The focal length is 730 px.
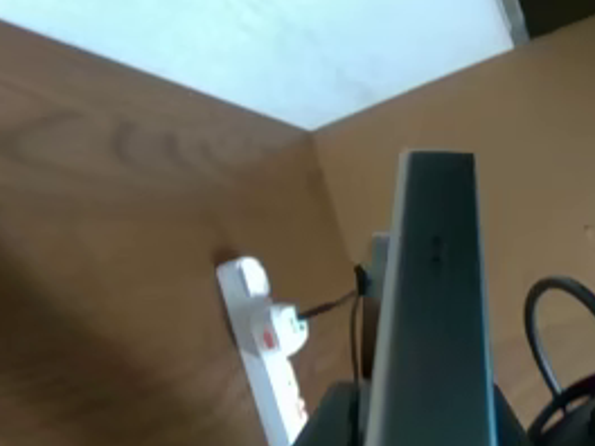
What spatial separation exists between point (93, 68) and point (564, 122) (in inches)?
26.14

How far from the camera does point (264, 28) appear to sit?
0.73 meters

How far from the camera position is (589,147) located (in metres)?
1.01

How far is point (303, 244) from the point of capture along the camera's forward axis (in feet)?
3.36

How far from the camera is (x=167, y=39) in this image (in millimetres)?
707

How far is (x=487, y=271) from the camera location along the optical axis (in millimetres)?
1080

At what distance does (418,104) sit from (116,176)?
59.4 cm

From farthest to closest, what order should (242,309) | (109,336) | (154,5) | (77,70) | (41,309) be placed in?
1. (242,309)
2. (77,70)
3. (154,5)
4. (109,336)
5. (41,309)

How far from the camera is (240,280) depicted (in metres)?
0.76

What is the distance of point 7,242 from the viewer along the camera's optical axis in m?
0.53

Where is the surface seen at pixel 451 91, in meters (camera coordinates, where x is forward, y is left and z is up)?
(1.104, -0.240, 0.204)

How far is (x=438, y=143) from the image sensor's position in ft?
3.65

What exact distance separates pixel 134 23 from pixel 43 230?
20.6cm

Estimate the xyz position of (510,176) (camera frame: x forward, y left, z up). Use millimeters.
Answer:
(1063, -319, 68)

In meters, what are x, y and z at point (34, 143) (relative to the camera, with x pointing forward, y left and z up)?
(0.588, 0.195, 0.062)

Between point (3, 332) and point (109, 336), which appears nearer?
point (3, 332)

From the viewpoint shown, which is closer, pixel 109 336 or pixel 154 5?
pixel 109 336

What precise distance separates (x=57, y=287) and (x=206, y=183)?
291 millimetres

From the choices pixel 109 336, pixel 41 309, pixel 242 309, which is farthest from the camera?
pixel 242 309

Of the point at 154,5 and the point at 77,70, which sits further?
the point at 77,70

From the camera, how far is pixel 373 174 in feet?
3.83

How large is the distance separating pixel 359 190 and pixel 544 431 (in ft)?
3.02

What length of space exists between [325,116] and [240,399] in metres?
0.55
